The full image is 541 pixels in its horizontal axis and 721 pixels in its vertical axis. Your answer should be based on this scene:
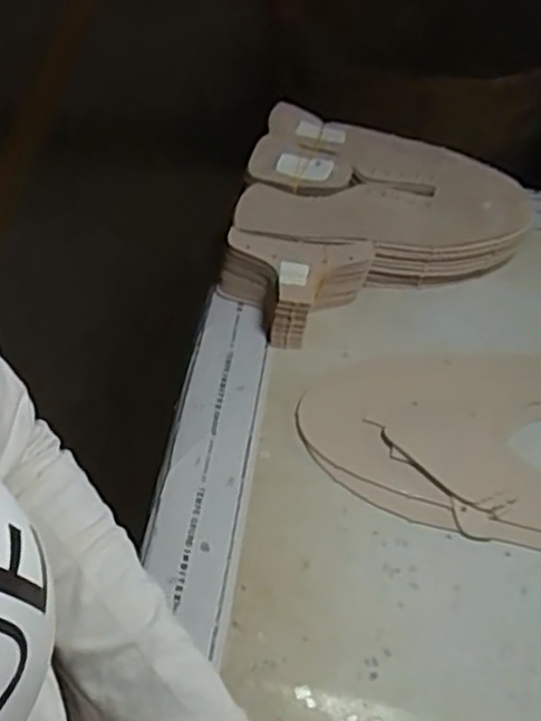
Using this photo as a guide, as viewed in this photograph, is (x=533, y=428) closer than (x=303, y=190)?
Yes

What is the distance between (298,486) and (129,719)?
0.258 m

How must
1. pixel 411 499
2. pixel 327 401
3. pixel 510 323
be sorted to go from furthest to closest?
1. pixel 510 323
2. pixel 327 401
3. pixel 411 499

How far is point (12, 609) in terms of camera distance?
20.2cm

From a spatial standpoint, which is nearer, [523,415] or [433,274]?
[523,415]

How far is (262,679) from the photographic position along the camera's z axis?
46.7cm

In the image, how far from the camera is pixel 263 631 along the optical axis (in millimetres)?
483

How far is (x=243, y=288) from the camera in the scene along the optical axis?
26.66 inches

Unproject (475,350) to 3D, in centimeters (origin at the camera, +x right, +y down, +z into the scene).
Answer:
(17.7, -0.6, 66.3)

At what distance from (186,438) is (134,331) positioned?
187.7 centimetres

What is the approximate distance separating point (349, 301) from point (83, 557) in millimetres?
397

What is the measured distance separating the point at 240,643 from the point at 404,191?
44.9cm

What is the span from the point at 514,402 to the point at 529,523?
0.374 ft

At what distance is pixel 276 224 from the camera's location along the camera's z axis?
67.9 cm

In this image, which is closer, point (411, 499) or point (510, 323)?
point (411, 499)

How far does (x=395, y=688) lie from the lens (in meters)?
0.471

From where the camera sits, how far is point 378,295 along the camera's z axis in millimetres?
705

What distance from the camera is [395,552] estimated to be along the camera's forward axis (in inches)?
21.08

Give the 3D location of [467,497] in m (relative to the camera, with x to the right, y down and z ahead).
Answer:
(0.146, 0.105, 0.558)

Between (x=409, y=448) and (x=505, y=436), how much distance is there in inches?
3.29

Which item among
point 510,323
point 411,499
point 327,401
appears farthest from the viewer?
point 510,323

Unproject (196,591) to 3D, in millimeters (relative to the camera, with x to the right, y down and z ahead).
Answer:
(-52, 162, 500)

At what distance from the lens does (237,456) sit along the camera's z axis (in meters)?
0.582
